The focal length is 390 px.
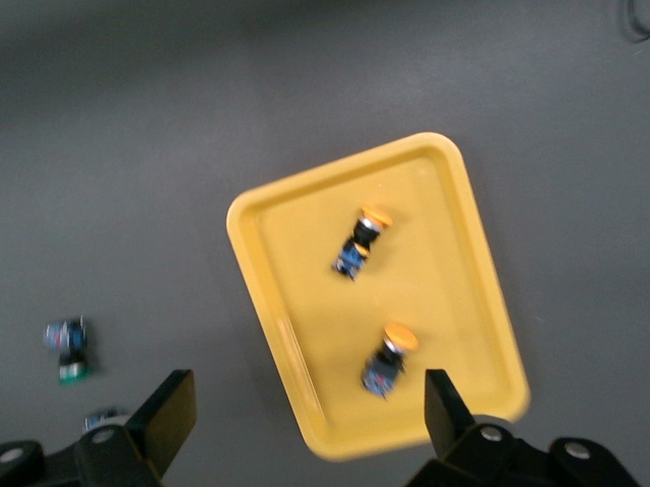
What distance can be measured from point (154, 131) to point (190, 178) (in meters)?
0.070

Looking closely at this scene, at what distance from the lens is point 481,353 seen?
45.5cm

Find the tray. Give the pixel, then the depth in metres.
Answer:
(265, 294), 0.455 metres

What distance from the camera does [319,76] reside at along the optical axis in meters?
0.434

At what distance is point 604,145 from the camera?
1.338 feet

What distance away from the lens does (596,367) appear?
1.449 feet

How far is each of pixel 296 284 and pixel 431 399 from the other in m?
0.343

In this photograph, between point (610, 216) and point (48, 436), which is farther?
point (48, 436)

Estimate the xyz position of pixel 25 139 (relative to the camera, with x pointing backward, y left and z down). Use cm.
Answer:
(-49.0, 38.0, -13.3)

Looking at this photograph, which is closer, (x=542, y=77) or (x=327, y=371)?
(x=542, y=77)

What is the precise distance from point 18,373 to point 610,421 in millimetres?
761

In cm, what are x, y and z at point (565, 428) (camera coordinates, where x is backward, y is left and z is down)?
(-45.6, -27.8, 21.5)

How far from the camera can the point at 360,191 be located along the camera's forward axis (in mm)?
447

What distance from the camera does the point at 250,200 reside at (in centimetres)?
43.2

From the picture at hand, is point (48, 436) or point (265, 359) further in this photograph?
point (48, 436)

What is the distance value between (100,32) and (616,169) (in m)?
0.600

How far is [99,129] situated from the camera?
476 millimetres

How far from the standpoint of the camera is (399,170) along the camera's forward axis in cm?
43.8
